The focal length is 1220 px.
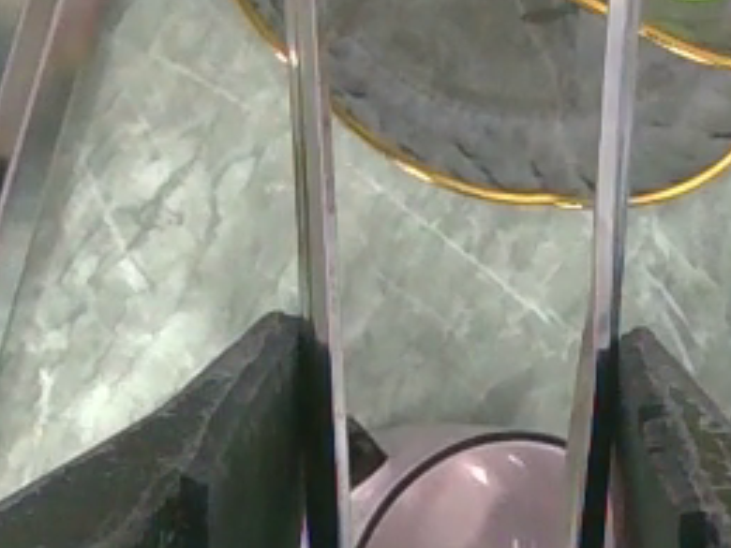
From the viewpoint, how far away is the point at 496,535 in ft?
1.27

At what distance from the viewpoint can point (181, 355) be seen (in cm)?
37.4

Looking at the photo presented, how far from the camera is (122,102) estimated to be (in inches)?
14.68

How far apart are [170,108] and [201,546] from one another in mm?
301

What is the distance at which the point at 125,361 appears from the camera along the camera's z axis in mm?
370

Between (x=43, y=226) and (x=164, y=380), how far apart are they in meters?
0.06

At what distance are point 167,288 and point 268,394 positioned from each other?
10.28 inches

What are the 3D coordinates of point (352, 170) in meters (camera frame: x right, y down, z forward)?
(-0.003, -0.034, 0.392)

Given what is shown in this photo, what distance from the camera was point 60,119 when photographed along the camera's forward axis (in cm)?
36.3

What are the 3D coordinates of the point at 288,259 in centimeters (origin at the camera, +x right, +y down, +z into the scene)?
(-2.3, -0.5, 38.5)

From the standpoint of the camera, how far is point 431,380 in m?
0.40

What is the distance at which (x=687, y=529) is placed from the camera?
0.271 feet

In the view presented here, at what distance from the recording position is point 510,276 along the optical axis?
1.334 ft

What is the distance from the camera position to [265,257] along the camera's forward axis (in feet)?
1.26

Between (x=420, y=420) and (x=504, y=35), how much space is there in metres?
0.13

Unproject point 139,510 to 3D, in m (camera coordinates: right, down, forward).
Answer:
(-0.016, 0.017, 0.090)
